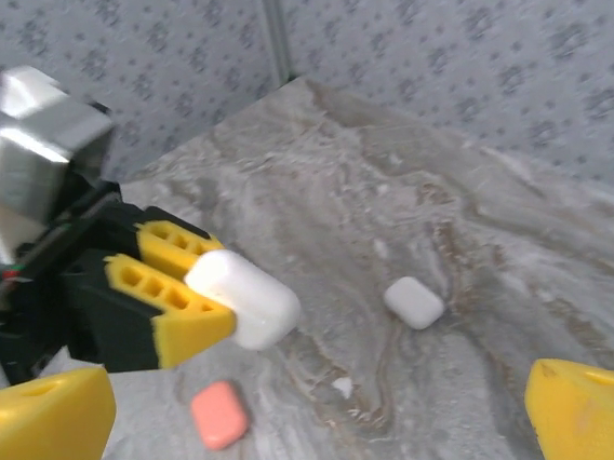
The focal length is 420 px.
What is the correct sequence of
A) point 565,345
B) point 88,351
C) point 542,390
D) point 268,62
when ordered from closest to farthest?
1. point 542,390
2. point 88,351
3. point 565,345
4. point 268,62

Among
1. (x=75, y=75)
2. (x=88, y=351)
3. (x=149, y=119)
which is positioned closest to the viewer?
(x=88, y=351)

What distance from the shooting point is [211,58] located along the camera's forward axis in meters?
0.80

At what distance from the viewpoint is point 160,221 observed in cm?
23.3

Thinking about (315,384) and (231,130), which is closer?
(315,384)

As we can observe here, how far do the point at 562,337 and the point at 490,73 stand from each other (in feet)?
1.20

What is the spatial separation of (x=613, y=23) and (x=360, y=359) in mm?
447

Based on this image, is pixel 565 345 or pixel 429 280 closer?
pixel 565 345

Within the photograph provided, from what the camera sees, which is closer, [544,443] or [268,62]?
[544,443]

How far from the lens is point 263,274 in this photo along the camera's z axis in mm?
218

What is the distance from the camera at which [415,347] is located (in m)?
0.43

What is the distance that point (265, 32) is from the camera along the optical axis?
2.774ft

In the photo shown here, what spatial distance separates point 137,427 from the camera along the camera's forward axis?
1.377ft

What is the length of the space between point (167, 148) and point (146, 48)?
0.19 metres

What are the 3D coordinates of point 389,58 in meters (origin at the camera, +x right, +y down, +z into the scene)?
(0.138, -0.286, 0.694)

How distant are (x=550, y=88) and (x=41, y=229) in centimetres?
57.8

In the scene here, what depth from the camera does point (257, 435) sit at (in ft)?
1.30

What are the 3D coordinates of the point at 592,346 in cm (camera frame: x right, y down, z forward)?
(27.4, 11.2, 39.7)

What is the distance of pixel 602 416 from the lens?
0.07 meters

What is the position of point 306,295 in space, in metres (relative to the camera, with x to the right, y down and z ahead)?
(0.000, 0.076, 0.495)

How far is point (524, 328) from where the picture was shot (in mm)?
422

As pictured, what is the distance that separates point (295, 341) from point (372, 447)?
131mm

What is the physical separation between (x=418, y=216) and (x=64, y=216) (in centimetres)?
43.6
